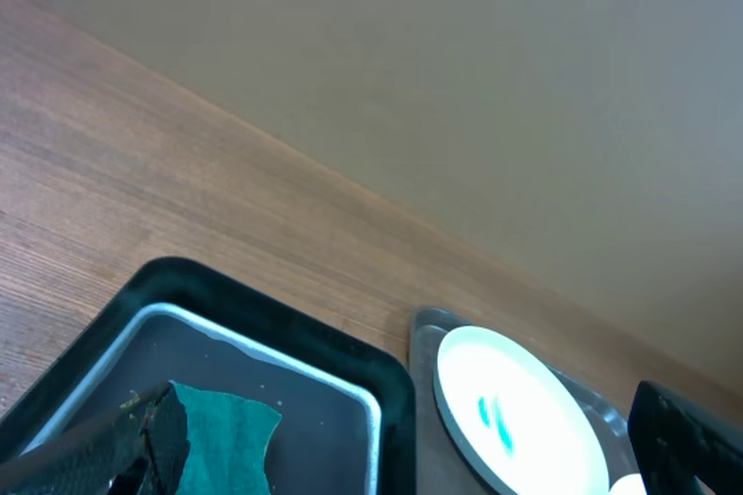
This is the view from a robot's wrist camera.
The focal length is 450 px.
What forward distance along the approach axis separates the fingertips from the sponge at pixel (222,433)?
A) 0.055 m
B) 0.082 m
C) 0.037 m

B) 0.082 m

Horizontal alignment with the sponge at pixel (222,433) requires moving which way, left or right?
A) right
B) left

B) left

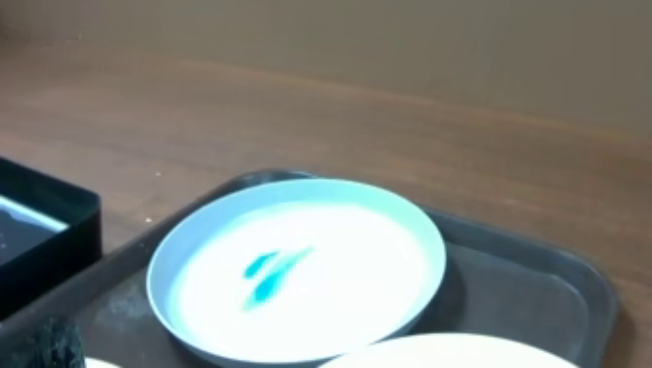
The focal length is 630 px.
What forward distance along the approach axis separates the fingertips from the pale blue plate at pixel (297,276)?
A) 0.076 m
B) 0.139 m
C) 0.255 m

C) 0.255 m

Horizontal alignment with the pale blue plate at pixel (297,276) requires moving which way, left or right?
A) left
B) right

A) left

